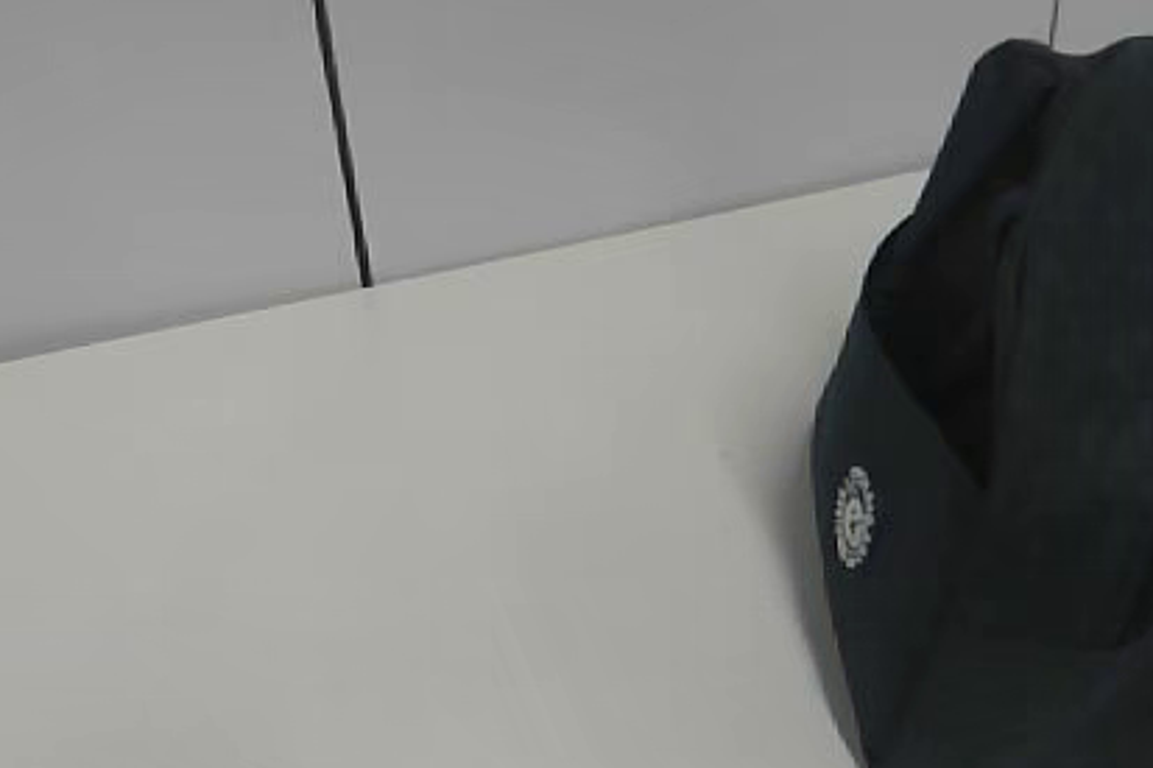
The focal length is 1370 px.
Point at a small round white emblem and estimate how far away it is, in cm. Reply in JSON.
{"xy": [855, 520], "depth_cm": 45.2}
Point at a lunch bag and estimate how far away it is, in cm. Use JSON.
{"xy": [1106, 423], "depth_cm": 35.7}
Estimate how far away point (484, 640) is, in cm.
49.5
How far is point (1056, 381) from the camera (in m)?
0.361
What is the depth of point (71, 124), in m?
0.614
